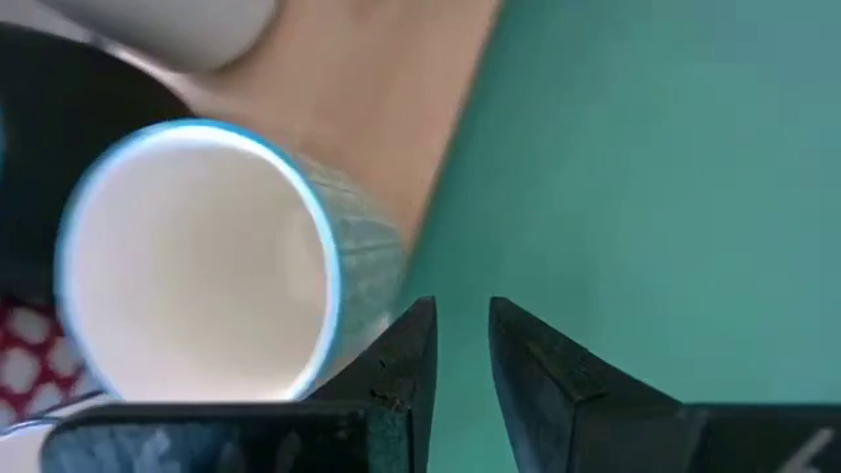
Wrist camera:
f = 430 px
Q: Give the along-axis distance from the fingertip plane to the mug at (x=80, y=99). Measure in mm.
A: Around 58 mm forward.
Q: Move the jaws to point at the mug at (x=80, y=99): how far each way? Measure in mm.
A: 130 mm left and 52 mm up, then it's aligned.
